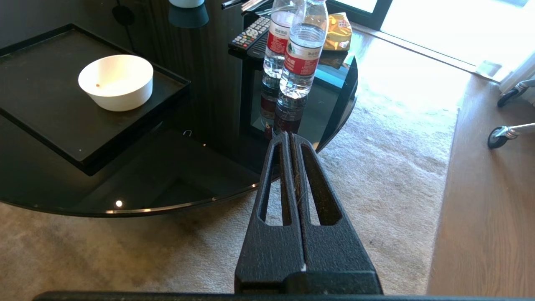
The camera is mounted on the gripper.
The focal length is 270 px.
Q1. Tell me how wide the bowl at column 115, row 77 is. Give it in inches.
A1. About 4.7 in

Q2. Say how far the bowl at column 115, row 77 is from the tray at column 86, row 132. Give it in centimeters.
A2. About 13.3 cm

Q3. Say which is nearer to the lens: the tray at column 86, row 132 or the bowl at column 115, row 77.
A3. The tray

